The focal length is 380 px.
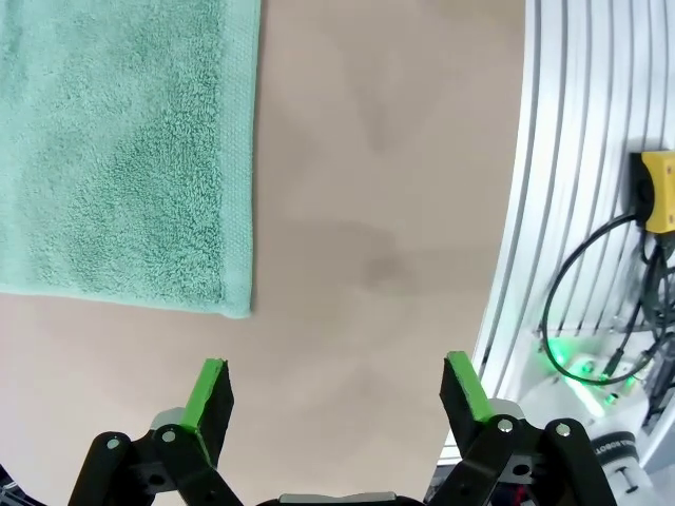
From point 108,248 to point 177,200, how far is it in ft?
0.199

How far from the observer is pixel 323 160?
0.613ft

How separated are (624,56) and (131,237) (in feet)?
1.511

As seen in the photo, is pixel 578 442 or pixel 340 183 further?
pixel 340 183

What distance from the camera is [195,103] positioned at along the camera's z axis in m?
0.174

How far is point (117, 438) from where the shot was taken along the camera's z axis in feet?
0.281

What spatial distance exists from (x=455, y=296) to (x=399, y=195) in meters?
0.070

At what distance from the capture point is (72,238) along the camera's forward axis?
0.204 m

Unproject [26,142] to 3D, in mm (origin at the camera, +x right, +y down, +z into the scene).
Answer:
(-197, -74, 178)

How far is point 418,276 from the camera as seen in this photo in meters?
0.211

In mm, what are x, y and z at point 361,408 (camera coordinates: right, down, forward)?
(17, 104, 252)

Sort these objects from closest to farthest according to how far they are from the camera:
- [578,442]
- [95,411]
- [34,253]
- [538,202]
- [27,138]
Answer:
[578,442], [27,138], [34,253], [95,411], [538,202]

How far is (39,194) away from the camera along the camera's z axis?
0.631ft

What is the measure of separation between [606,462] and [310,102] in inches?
16.32

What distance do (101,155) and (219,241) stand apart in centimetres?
8.7

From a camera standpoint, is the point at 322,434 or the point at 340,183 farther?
the point at 322,434

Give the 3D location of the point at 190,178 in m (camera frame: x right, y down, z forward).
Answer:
(-0.077, -0.043, 0.190)

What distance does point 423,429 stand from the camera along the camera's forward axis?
261mm

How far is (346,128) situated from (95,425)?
1.075ft

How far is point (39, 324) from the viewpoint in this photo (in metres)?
0.234

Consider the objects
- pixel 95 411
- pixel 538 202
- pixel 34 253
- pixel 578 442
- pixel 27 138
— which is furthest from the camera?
pixel 538 202

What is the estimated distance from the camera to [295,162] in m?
0.187

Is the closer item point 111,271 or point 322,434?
point 111,271
